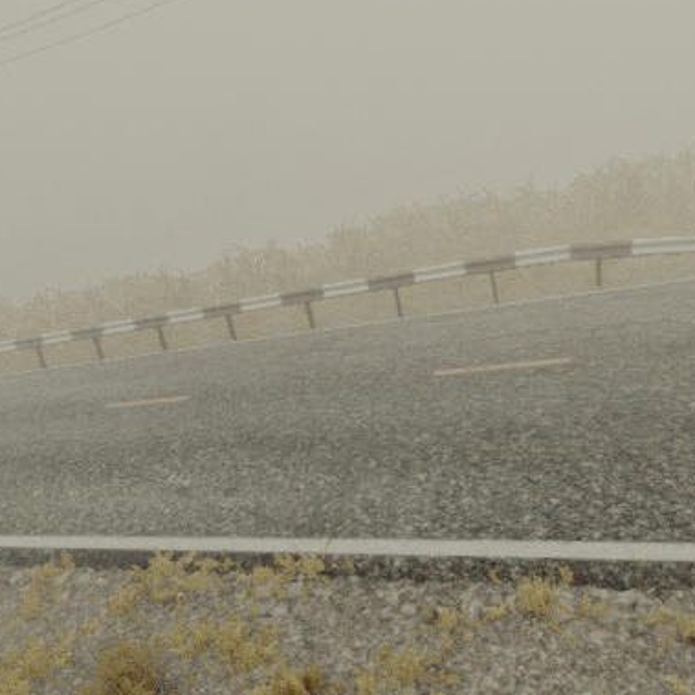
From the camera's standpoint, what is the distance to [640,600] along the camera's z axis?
14.2 ft

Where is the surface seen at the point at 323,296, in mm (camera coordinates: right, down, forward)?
(-577, -1141, 12760)

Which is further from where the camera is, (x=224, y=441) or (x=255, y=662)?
(x=224, y=441)

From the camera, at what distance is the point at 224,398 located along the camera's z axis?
30.4 ft

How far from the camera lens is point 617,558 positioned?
4.56 meters

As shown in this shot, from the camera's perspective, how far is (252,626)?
4715mm

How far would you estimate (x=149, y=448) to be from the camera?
8042 mm

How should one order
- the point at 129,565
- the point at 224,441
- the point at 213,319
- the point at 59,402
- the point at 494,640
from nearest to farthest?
1. the point at 494,640
2. the point at 129,565
3. the point at 224,441
4. the point at 59,402
5. the point at 213,319

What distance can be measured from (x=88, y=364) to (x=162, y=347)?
1.93 m

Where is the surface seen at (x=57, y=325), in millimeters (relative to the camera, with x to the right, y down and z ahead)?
(-9259, -706, 17861)

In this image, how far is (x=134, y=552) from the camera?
5.87m

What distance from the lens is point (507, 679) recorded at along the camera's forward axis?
12.9 feet

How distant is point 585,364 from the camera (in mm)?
7657

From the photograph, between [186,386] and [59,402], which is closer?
[186,386]

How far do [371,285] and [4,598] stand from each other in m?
8.69

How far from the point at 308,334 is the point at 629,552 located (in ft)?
28.0

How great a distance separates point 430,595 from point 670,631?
61.5 inches

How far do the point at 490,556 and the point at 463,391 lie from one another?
3.03m

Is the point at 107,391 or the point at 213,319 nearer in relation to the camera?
the point at 107,391

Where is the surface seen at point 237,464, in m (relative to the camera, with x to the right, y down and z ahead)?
(-1.35, 1.40, 7.05)

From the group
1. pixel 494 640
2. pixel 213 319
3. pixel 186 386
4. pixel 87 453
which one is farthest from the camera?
pixel 213 319
